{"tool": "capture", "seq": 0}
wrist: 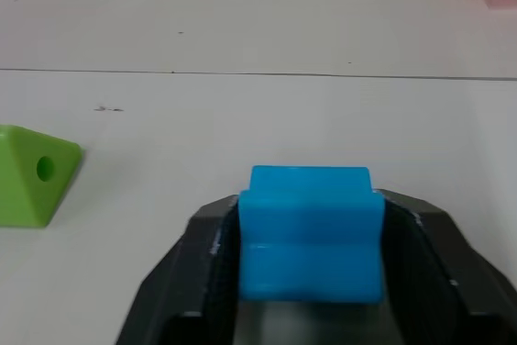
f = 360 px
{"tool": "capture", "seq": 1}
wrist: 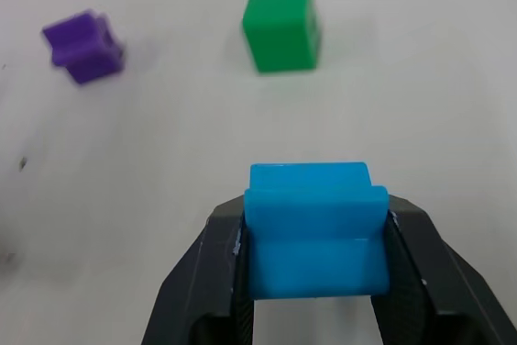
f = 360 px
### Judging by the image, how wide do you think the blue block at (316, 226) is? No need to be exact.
I'd say 3 cm.

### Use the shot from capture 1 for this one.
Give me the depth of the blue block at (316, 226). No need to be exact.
Roughly 8 cm from the viewpoint.

